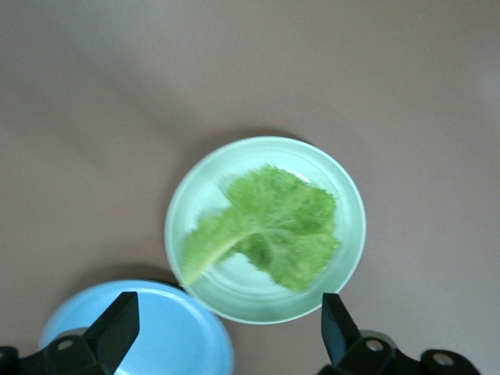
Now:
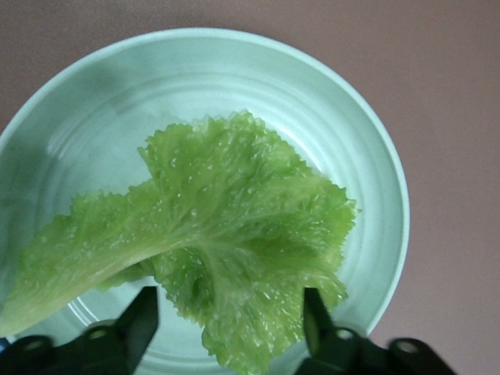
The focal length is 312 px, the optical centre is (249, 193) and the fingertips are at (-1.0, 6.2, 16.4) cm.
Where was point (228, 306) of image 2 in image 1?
[278, 257]
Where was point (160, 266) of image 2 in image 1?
[243, 246]
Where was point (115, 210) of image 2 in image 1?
[218, 223]
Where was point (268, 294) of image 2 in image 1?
[299, 250]
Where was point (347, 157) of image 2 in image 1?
[323, 173]
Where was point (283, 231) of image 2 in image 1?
[299, 217]
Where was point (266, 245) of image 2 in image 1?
[292, 225]
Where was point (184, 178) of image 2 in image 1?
[246, 202]
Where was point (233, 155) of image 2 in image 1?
[265, 186]
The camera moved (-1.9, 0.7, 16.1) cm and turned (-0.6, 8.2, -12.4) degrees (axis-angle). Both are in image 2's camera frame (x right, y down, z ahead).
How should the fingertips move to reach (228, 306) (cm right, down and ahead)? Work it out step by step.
Match in image 1: (278, 257)
Lens distortion: small
Corrected for the turn = (278, 257) rotated by (0.6, -8.2, 12.4) degrees = (220, 254)
Parallax in y = 254 − 306 = -52 px
Pixels from centre = 254 − 193 = 61 px
Depth = (focal length × move down − pixels from centre × move ahead) ÷ parallax = (312 × 0.7 − 61 × 16.1) ÷ (-52) = (218.4 − 982.1) ÷ (-52) = -763.7 ÷ (-52) = 14.7 cm
Right of the camera = (x − centre x) × depth ÷ focal length = (228 − 249) × 14.7 ÷ 312 = -1.0 cm
Down from the camera = (y − centre y) × depth ÷ focal length = (306 − 193) × 14.7 ÷ 312 = 5.3 cm
Offset = (right, down, depth) − fingertips = (-1.0, 5.3, 14.7) − (-1.0, 6.2, 16.4) = (0.0, -0.9, -1.7) cm
Between the fingers? maybe
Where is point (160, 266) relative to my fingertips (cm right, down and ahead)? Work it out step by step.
Match in image 1: (243, 246)
Lens distortion: small
Corrected for the turn = (243, 246) rotated by (0.6, -8.2, 12.4) degrees = (187, 236)
Parallax in y = 236 − 266 = -30 px
Pixels from centre = 236 − 193 = 43 px
Depth = (focal length × move down − pixels from centre × move ahead) ÷ parallax = (312 × 0.7 − 43 × 16.1) ÷ (-30) = (218.4 − 692.3) ÷ (-30) = -473.9 ÷ (-30) = 15.8 cm
Right of the camera = (x − centre x) × depth ÷ focal length = (160 − 249) × 15.8 ÷ 312 = -4.5 cm
Down from the camera = (y − centre y) × depth ÷ focal length = (266 − 193) × 15.8 ÷ 312 = 3.7 cm
Offset = (right, down, depth) − fingertips = (-4.5, 3.7, 15.8) − (-1.0, 6.2, 16.4) = (-3.5, -2.5, -0.6) cm
Between the fingers? no
